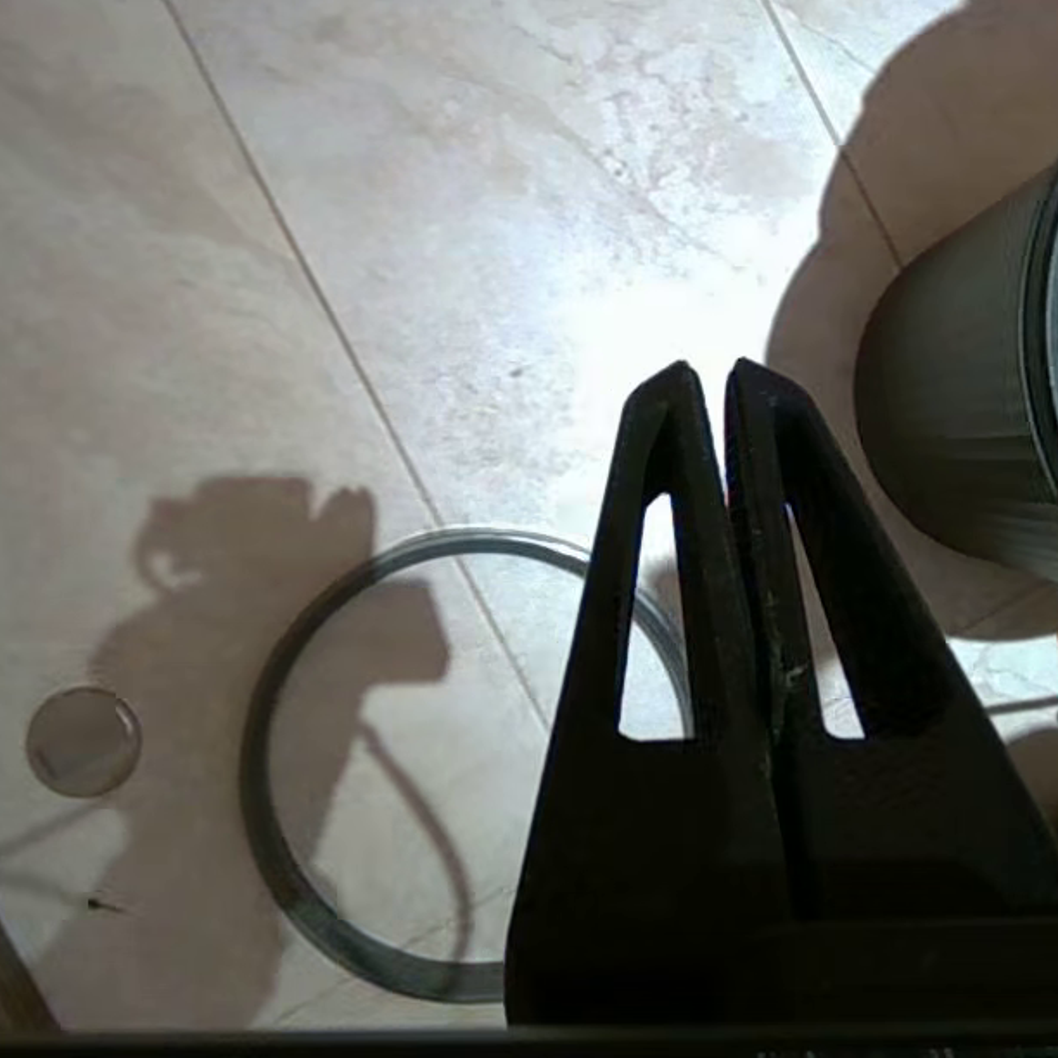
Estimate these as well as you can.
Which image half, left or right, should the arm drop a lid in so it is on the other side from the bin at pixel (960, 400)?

left

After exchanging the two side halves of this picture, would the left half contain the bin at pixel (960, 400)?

yes

